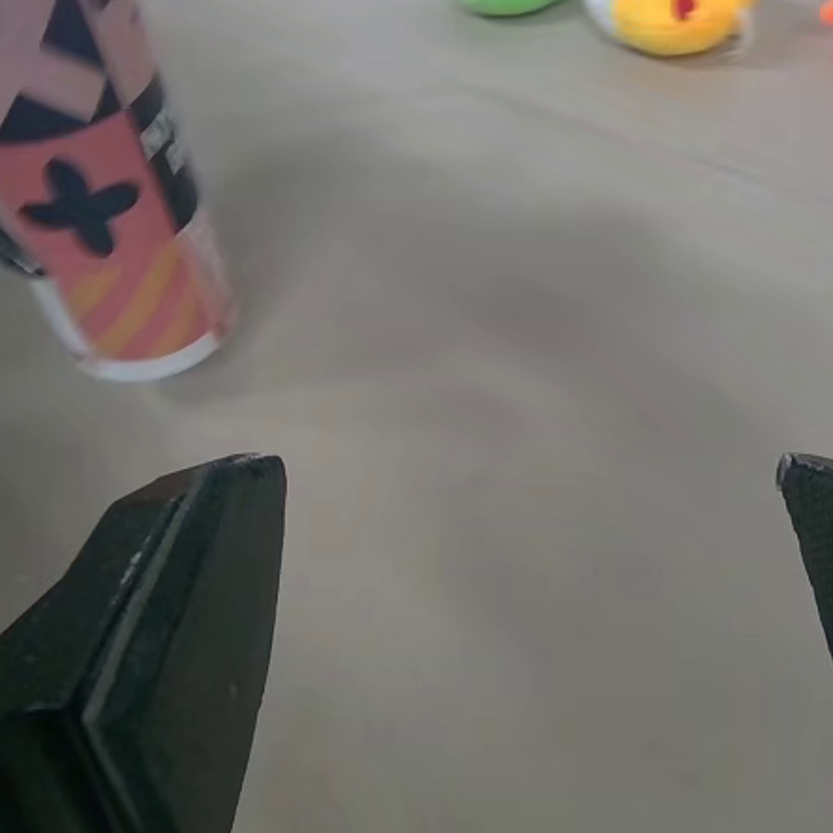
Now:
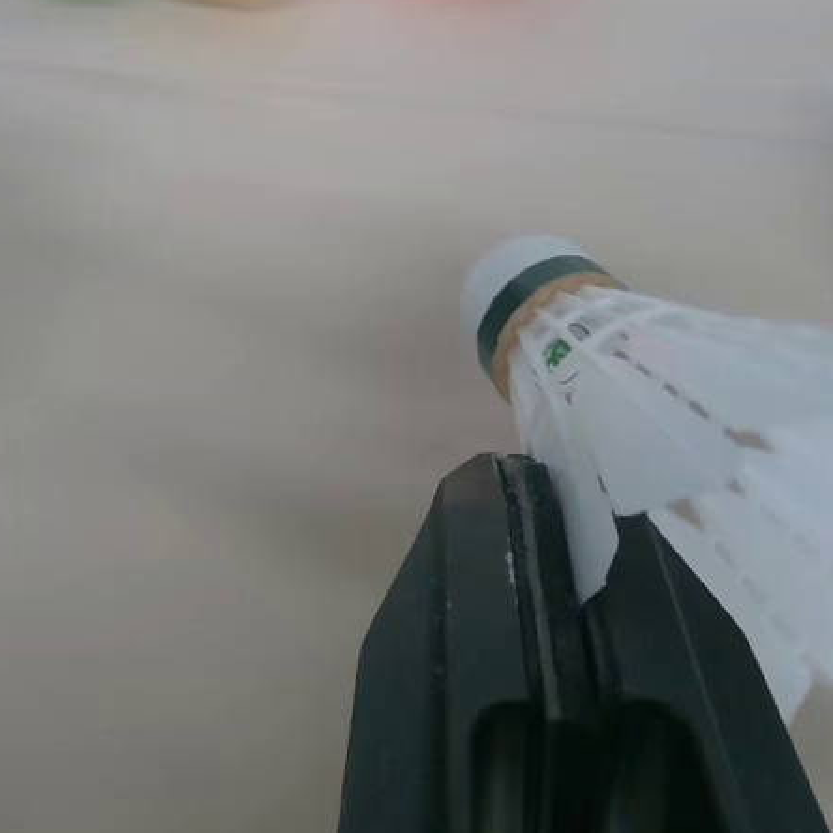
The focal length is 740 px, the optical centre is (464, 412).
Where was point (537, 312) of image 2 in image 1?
out of view
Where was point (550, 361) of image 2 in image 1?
out of view
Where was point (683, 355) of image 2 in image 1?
out of view
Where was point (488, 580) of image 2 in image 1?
on the gripper
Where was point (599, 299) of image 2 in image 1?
out of view
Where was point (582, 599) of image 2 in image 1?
on the gripper
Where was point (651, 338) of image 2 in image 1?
out of view
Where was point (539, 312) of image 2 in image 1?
out of view
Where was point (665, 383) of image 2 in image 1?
out of view
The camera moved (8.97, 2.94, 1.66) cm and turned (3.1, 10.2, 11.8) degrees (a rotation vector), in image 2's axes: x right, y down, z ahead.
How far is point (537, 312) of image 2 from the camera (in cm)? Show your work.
Same point in image 1: out of view, so can't triangulate
Estimated depth ≈ 10.6 cm
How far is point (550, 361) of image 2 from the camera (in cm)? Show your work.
Same point in image 1: out of view, so can't triangulate
Estimated depth ≈ 9.7 cm
